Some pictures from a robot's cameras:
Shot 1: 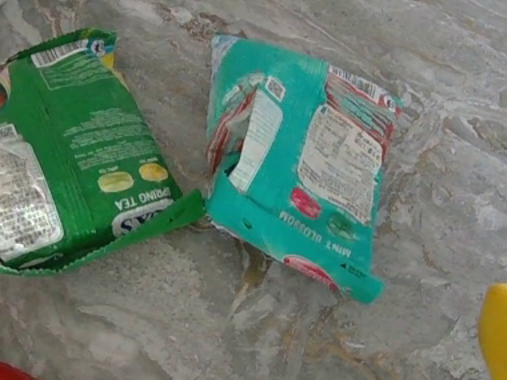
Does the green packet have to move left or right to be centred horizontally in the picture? right
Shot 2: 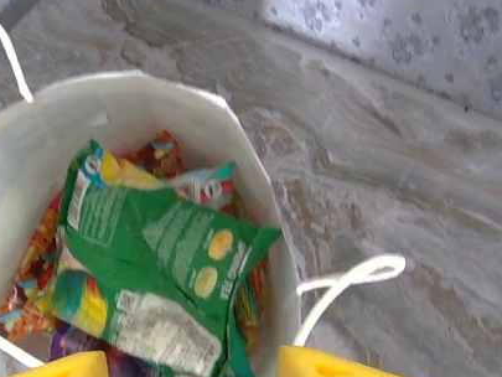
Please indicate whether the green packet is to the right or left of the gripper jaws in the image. left
